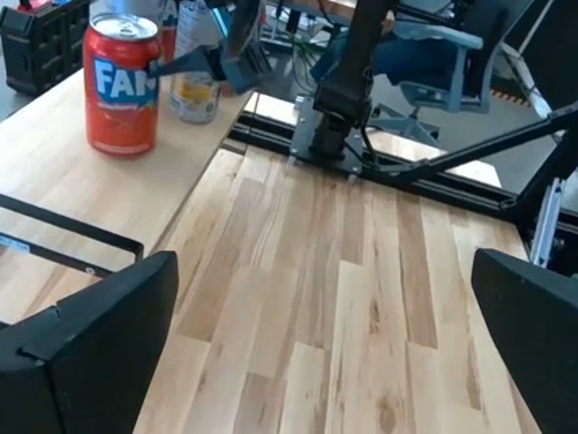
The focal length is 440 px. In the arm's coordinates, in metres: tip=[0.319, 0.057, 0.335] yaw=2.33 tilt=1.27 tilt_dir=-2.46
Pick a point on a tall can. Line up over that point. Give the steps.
Tall can: pixel (196, 90)
Going straight down, the gripper lands: below the picture
Offset right in the picture ≈ -0.082 m
Offset up in the picture ≈ 0.365 m
Picture right, in the arm's axes = (cos(yaw), sin(yaw)) = (cos(2.33), sin(2.33)) = (-0.688, 0.725)
Picture up, in the arm's axes = (-sin(yaw), cos(yaw)) = (-0.725, -0.688)
Move = offset right · picture right + offset up · picture up = -0.082 · (-0.688, 0.725) + 0.365 · (-0.725, -0.688) = (-0.208, -0.311) m
Goal = tip + move = (0.319, 0.057) + (-0.208, -0.311) = (0.111, -0.254) m
Length of the move = √((-0.208)² + (-0.311)²) = 0.374 m
Already lined up (within 0.02 m)? 0.374 ≥ 0.02, so no
